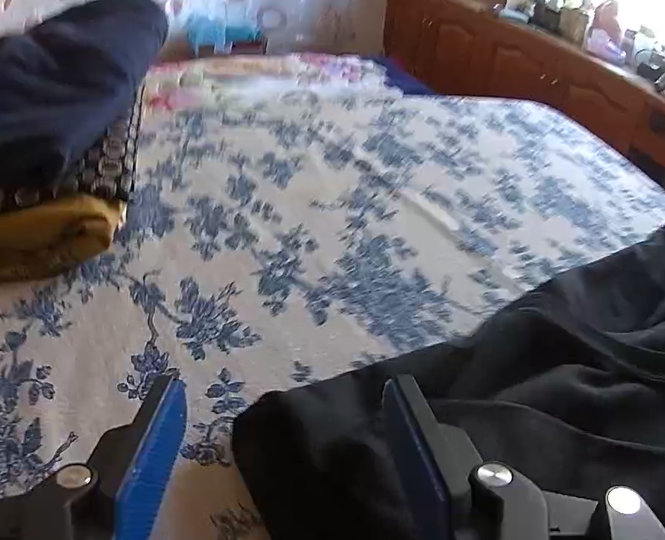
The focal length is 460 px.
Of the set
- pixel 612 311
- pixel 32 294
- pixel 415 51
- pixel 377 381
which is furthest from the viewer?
pixel 415 51

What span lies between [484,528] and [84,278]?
0.814ft

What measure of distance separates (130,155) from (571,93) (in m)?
1.562

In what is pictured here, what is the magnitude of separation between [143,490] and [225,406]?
123mm

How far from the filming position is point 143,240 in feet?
0.895

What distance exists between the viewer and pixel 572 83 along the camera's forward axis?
1353 mm

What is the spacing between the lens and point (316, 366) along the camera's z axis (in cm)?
21.9

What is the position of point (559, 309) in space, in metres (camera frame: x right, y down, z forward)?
(0.121, 0.021, 0.222)

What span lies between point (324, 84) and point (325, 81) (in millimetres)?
41

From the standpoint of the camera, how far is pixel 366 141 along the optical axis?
1.342 feet

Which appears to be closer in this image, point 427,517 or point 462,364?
point 427,517

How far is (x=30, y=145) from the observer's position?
0.673ft

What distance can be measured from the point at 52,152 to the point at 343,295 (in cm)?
17.9

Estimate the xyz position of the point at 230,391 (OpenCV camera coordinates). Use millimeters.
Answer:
(-46, 56, 202)

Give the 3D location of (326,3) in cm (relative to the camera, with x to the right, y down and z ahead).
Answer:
(-0.3, -129.5, 197.6)

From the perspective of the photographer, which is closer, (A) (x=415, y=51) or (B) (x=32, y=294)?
(B) (x=32, y=294)

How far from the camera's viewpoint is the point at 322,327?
0.783ft

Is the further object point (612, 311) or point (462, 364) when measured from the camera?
point (612, 311)

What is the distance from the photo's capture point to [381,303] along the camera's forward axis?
257 millimetres

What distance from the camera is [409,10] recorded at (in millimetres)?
2016

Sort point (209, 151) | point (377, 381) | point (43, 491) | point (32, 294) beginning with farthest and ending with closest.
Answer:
1. point (209, 151)
2. point (32, 294)
3. point (377, 381)
4. point (43, 491)

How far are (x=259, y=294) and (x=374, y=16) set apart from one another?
2337 mm

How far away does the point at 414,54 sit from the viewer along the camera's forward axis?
2093mm
